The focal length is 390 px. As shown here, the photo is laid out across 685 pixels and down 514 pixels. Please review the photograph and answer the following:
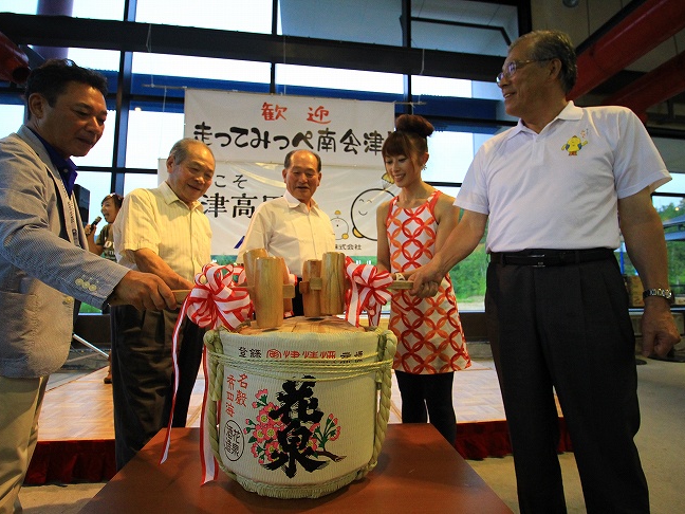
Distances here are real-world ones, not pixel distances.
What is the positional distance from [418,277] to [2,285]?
1140mm

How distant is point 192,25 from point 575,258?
16.3ft

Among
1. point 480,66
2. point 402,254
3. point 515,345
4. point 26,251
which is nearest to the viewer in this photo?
point 26,251

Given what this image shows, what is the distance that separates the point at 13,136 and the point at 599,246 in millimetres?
1682

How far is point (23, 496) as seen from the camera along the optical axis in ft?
6.15

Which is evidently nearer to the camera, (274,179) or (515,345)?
(515,345)

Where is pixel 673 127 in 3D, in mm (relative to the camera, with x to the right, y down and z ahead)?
(5063, -1976, 5928)

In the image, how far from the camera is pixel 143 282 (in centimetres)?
89

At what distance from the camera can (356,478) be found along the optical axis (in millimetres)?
806

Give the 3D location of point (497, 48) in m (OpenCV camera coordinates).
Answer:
(2.10, -2.83, 5.30)

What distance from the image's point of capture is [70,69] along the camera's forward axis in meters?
1.23

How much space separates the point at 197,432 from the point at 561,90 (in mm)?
1553

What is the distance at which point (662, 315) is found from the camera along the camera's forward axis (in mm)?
1063

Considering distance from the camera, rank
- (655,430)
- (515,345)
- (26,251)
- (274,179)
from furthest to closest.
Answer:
(274,179), (655,430), (515,345), (26,251)

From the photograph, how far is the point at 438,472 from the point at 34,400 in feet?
3.51

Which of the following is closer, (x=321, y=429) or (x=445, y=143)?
(x=321, y=429)

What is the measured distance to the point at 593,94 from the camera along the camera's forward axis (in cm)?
576

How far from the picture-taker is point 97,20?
14.4 feet

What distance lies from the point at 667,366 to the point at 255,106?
5.49 m

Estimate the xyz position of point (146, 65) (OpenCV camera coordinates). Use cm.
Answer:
(-238, -233, 478)

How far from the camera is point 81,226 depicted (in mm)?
1399

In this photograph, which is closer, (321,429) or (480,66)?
(321,429)

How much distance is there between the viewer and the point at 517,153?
1276mm
